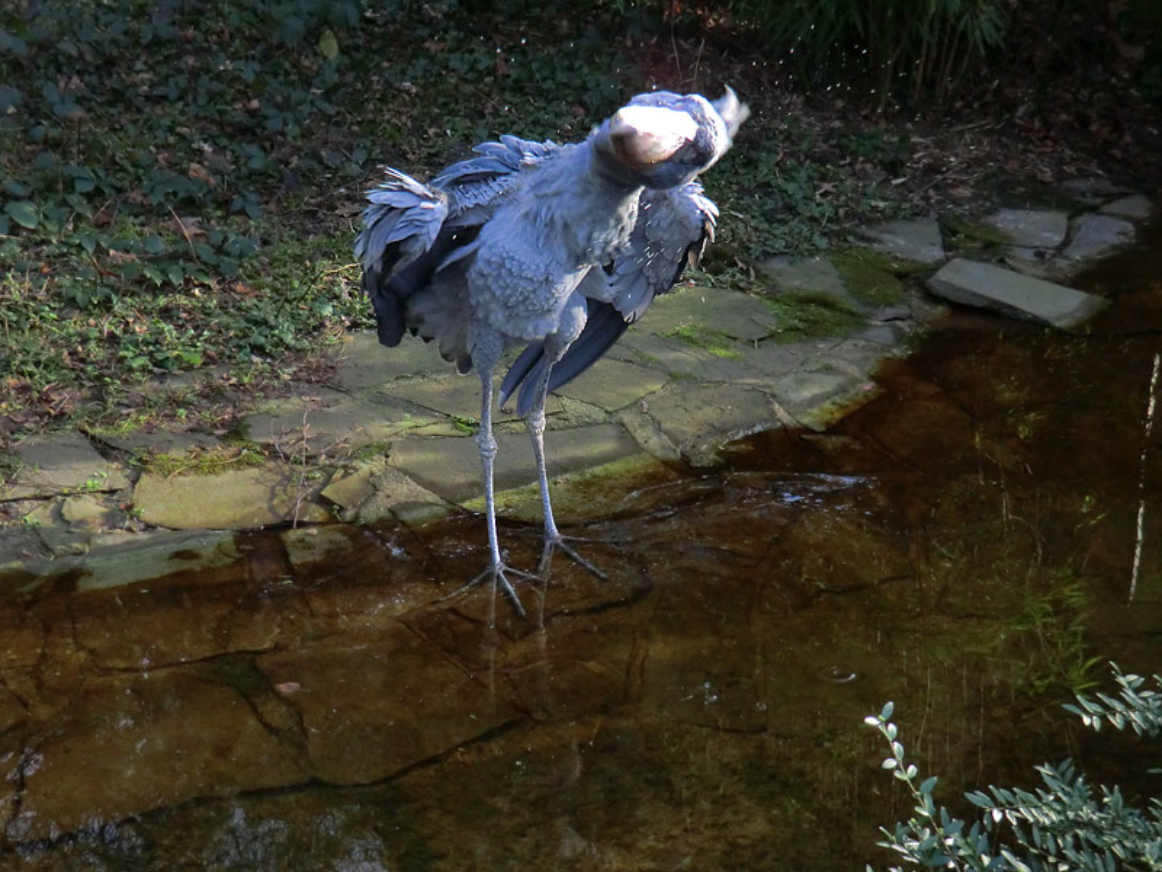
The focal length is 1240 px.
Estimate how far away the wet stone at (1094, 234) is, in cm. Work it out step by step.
Edge pixels: (1069, 237), (1135, 237)
Actual size ≈ 32.4 cm
Size in pixels = 1135 − 1069 = 66 px
Distance = focal length × actual size / size in pixels = 1240 × 32.4 / 66 = 608.7 cm
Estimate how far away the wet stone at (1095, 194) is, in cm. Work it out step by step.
Edge pixels: (1061, 183), (1128, 193)
Actual size ≈ 36.6 cm
Size in pixels = √((1128 − 1061)² + (193 − 183)²) = 68 px
Distance = focal length × actual size / size in pixels = 1240 × 36.6 / 68 = 667.4 cm
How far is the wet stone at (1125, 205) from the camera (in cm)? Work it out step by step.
Edge pixels: (1100, 206), (1150, 215)
Actual size ≈ 26.0 cm
Size in pixels = √((1150 − 1100)² + (215 − 206)²) = 51 px
Distance = focal length × actual size / size in pixels = 1240 × 26.0 / 51 = 632.2 cm
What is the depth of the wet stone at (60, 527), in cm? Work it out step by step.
Edge pixels: (40, 502), (82, 553)
Actual size ≈ 18.8 cm
Size in pixels = √((82 − 40)² + (553 − 502)²) = 66 px
Distance = focal length × actual size / size in pixels = 1240 × 18.8 / 66 = 353.2 cm
